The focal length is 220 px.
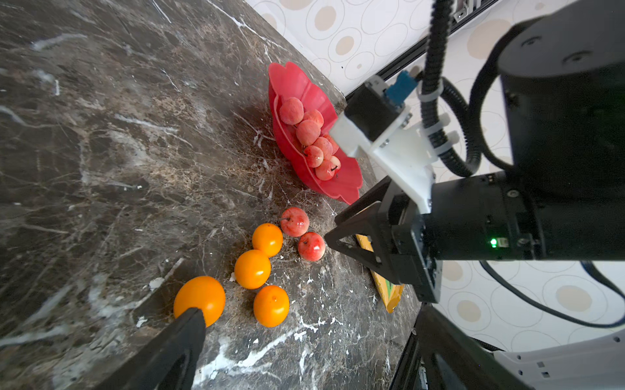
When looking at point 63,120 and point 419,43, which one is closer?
point 63,120

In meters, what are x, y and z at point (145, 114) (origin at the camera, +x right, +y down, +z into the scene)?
(-0.147, -0.067, 0.195)

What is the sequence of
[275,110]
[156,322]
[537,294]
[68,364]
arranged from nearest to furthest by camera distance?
1. [68,364]
2. [156,322]
3. [275,110]
4. [537,294]

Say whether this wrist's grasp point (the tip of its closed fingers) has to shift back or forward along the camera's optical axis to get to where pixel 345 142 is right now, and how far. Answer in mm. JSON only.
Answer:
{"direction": "forward", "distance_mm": 67}

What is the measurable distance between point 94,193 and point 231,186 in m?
0.111

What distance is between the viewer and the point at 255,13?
46.0 cm

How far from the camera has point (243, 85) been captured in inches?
12.96

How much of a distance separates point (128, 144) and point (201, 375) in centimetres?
17.5

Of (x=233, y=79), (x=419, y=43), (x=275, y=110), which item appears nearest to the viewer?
(x=275, y=110)

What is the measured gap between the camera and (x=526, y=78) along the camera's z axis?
3.45 inches

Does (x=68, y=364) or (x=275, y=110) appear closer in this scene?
(x=68, y=364)

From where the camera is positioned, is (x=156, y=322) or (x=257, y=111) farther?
(x=257, y=111)

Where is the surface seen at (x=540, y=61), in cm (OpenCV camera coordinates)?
(9.3, -5.0, 8.8)

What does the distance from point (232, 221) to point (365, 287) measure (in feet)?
0.930

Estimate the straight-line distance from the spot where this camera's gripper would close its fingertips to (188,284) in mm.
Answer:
104

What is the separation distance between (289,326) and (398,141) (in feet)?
0.666

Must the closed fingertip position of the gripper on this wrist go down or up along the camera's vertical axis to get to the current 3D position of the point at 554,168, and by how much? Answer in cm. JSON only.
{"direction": "up", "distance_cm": 6.2}

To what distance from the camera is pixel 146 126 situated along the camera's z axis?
0.192 metres

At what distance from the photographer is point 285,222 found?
0.267 m

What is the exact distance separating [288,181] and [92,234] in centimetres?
22.3

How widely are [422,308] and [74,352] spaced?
7.03 inches

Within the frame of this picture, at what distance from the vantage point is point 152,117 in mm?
200

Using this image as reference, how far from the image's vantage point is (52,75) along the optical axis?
6.04 inches

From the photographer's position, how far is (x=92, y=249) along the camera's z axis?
13.7 centimetres

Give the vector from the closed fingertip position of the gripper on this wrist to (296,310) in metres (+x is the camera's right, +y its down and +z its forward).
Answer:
(-0.015, 0.074, 0.156)

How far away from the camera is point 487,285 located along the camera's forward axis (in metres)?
0.629

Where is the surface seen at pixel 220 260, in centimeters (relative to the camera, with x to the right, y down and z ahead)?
(-8.1, 5.7, 20.0)
